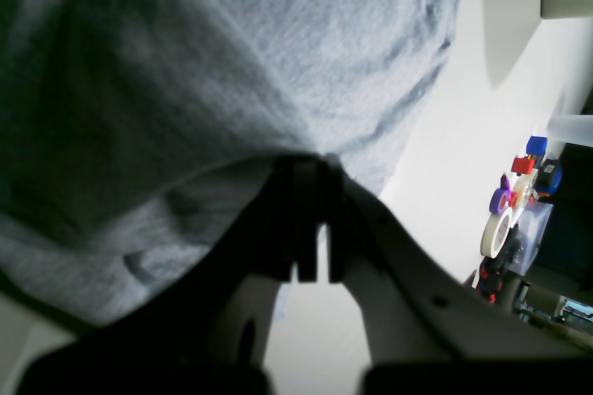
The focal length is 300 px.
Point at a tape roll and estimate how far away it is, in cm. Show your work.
Position in the image: (497, 228)
Endpoints: (488, 256), (502, 211)
Span in pixels = sqrt((502 - 488)^2 + (256 - 211)^2) = 47 px
Actual span: about 10.0 cm
Depth = focal length * actual span / span in pixels = 300 * 10.0 / 47 = 63.8 cm
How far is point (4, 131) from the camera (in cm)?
10.1
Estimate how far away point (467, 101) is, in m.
0.395
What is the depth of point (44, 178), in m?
0.109
